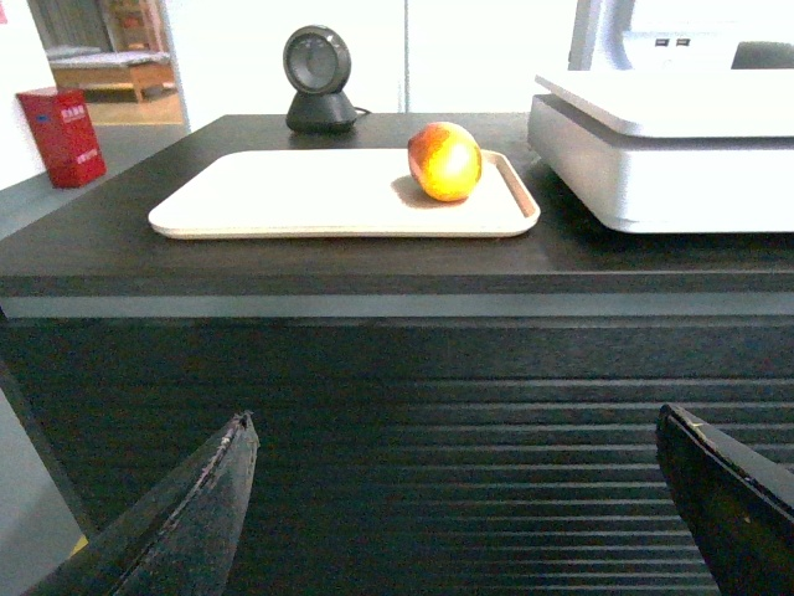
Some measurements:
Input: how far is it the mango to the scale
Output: Approximately 16.7cm
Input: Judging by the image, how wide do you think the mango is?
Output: Approximately 6.0cm
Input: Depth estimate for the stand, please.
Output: Approximately 67.5cm
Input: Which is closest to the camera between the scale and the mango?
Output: The scale
